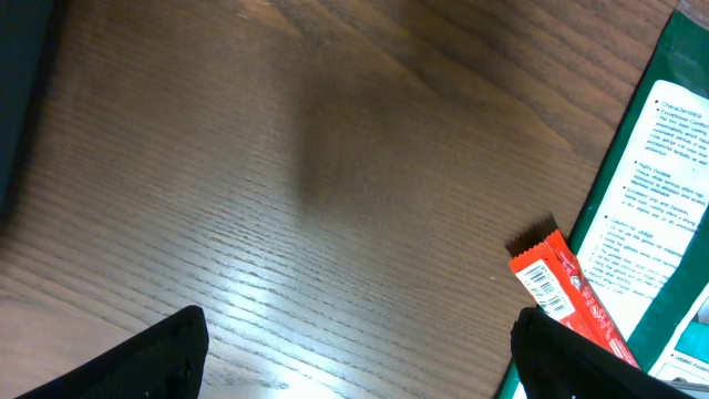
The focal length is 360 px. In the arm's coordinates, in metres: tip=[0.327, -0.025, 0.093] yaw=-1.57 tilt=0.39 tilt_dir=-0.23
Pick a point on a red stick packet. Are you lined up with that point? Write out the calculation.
Red stick packet: at (545, 267)
Where the gripper would land: (339, 246)
Gap right in the image: about 0.109 m
Gap up in the image: about -0.008 m
Image right, in the arm's axes = (cos(yaw), sin(yaw)) = (cos(-1.57), sin(-1.57)) = (0.001, -1.000)
Image up, in the arm's axes = (-sin(yaw), cos(yaw)) = (1.000, 0.001)
Move = gap right * image right + gap up * image up = 0.109 * (0.001, -1.000) + (-0.008) * (1.000, 0.001) = (-0.008, -0.109) m
Goal = tip + move = (0.327, -0.025) + (-0.008, -0.109) = (0.319, -0.134) m
Distance to move = sqrt((-0.008)^2 + (-0.109)^2) = 0.109 m
Lined up (within 0.02 m)? 0.109 >= 0.02, so no
